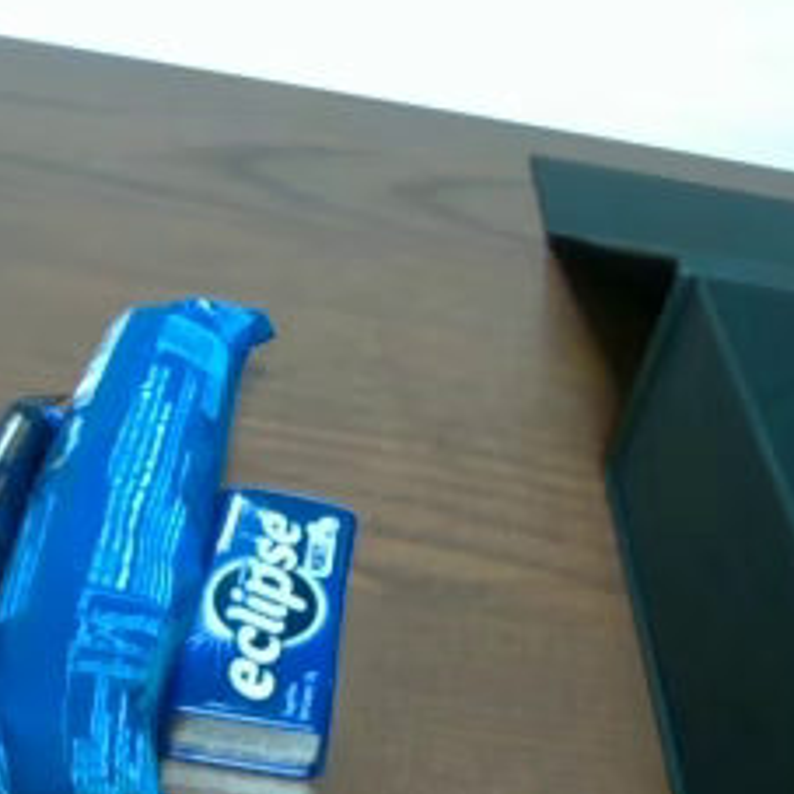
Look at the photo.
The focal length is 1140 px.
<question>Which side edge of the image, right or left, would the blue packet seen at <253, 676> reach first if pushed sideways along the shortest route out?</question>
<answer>Left.</answer>
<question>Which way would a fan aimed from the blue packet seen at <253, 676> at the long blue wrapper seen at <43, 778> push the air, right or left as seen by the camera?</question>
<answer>Left.</answer>
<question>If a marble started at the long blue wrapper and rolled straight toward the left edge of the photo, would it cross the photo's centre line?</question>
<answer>No.</answer>
